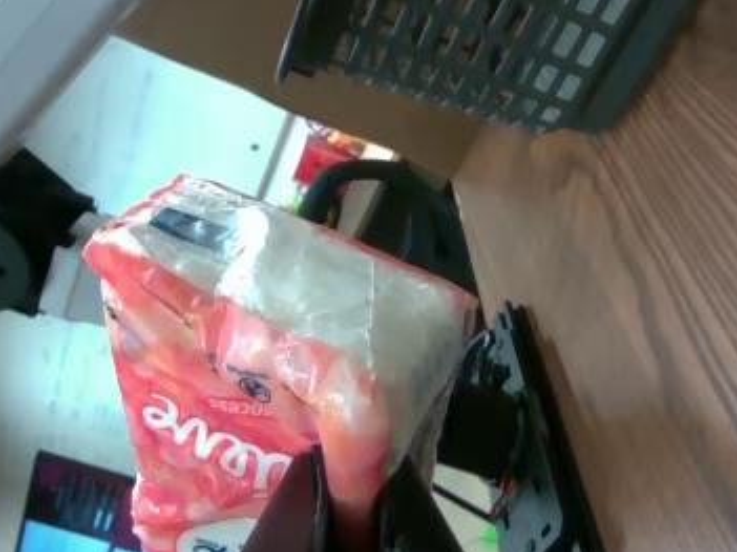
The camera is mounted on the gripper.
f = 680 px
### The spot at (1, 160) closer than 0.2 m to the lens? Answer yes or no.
no

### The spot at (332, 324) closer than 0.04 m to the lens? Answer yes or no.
no

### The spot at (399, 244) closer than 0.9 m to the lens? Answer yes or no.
no

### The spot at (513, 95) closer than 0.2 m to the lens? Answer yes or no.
no

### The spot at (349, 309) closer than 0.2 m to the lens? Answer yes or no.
yes

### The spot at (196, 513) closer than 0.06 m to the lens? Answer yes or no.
no

